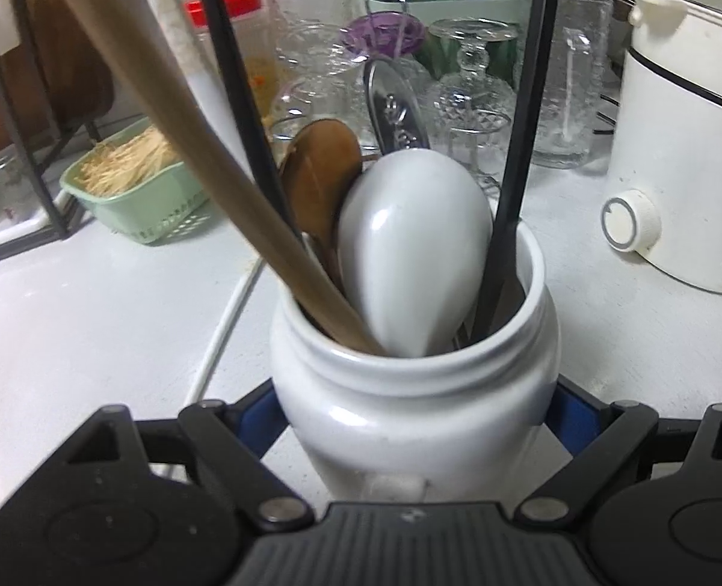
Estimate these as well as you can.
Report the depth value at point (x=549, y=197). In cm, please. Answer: 32.3 centimetres
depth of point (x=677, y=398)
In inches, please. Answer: 7.4 inches
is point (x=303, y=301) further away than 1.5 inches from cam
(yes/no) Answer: Yes
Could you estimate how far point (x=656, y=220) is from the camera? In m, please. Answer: 0.228 metres
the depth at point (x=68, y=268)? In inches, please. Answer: 13.0 inches
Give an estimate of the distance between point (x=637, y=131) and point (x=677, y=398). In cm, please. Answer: 16.4 centimetres
